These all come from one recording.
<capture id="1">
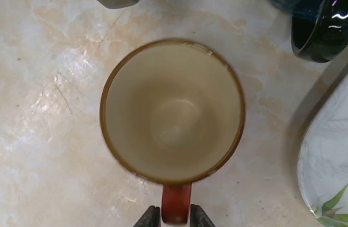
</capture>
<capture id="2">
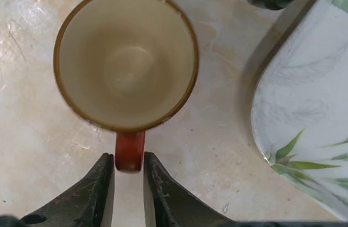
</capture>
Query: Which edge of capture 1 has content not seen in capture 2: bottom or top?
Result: top
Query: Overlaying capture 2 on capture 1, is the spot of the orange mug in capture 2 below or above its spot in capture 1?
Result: above
